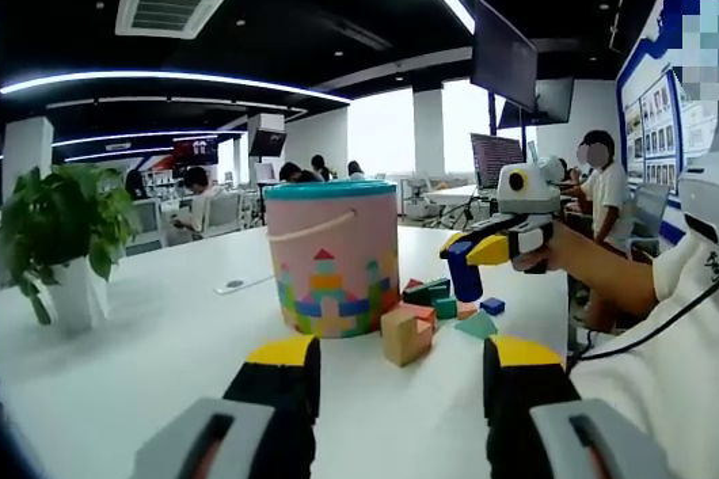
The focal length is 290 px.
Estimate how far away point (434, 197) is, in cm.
250.3
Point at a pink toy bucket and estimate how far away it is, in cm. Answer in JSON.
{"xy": [331, 231], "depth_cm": 33.5}
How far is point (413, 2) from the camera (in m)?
2.55
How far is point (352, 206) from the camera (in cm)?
33.7
